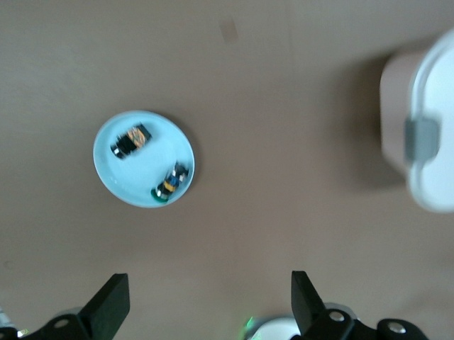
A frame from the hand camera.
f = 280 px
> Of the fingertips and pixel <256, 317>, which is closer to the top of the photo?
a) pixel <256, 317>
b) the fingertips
b
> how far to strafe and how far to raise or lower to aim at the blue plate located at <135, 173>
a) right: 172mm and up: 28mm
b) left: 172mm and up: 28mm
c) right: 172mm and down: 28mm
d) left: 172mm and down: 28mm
b
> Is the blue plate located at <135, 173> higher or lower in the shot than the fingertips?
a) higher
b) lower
a
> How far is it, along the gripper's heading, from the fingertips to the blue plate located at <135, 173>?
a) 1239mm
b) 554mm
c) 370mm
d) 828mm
c
